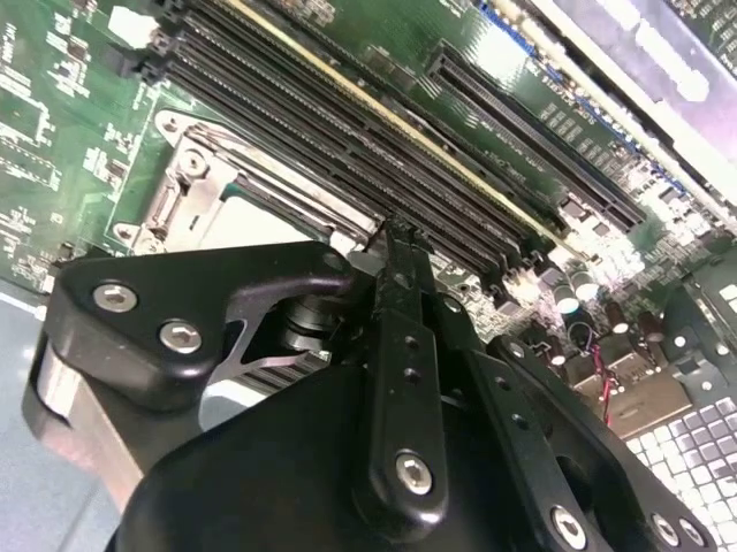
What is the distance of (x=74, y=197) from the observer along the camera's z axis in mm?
175

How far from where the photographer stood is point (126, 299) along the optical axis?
0.233 ft

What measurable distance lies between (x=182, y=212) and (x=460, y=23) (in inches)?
4.43

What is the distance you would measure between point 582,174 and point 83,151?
6.73 inches

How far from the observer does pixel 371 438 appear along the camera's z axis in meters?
0.066

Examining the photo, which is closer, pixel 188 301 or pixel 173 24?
pixel 188 301

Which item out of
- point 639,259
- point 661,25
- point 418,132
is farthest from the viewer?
point 639,259

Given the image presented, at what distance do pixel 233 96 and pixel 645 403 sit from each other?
196 mm

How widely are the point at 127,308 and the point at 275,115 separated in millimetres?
96

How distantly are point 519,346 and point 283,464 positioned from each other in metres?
0.076

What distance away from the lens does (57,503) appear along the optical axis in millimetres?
170

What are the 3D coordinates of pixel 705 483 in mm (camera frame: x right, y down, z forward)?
(120, 75, 160)

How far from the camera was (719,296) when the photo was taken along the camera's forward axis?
0.538 ft

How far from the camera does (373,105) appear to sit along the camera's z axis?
0.142 m

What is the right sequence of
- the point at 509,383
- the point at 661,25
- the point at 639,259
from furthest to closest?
the point at 639,259 → the point at 509,383 → the point at 661,25

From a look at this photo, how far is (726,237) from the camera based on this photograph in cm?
16.5

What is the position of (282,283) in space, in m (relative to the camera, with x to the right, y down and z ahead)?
(-0.017, 0.002, 0.095)

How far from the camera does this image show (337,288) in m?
0.106

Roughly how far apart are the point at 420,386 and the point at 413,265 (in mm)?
60

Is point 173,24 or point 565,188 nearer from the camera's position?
point 173,24

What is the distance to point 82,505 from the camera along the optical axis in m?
0.174

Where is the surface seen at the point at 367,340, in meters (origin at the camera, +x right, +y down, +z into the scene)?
(0.000, 0.014, 0.095)

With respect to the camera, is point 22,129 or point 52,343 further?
point 22,129
